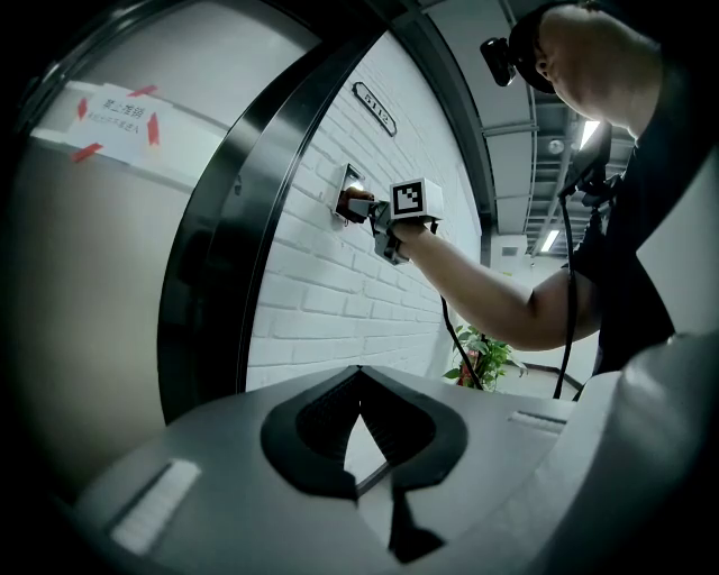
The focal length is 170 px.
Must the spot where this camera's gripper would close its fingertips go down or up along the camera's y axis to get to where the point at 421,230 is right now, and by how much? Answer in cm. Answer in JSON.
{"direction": "up", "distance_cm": 15.3}

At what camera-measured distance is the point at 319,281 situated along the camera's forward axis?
0.401 meters

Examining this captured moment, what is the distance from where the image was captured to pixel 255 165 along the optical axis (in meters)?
0.226

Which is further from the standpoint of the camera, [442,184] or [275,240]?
[442,184]

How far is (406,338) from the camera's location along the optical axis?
780mm

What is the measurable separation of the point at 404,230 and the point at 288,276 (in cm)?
25.2

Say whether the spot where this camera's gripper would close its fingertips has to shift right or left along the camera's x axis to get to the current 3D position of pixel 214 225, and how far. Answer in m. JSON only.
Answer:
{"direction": "left", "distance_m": 0.225}

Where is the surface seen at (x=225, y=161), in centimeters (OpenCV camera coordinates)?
(-21.4, -19.8, 18.9)

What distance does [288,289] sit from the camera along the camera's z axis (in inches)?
13.54

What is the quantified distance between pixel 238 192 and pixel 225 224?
5.6cm

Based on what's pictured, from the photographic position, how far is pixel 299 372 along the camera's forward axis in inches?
14.76

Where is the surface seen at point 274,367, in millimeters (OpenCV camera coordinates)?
(-188, 181, 329)

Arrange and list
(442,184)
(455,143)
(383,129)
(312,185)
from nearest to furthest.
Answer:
1. (312,185)
2. (383,129)
3. (442,184)
4. (455,143)

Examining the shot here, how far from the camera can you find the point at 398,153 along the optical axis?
0.614 metres

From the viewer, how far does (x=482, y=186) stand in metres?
2.506

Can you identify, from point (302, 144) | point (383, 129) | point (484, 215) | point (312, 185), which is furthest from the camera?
point (484, 215)

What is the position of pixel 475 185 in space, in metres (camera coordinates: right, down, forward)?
(2.169, -1.880, 2.555)

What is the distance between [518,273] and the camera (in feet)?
9.988

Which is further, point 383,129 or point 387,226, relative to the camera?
point 383,129

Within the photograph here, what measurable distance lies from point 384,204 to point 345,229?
17.3cm

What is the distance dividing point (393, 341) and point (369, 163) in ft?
2.254

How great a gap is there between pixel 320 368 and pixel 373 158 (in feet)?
2.243

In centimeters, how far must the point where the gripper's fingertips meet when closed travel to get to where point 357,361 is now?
46.7

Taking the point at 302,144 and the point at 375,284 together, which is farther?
the point at 375,284

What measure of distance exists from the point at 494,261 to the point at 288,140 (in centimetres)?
430.2

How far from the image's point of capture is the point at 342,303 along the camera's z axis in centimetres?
46.1

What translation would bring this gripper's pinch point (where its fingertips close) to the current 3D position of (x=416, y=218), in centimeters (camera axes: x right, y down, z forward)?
(9.2, -17.4, 17.4)
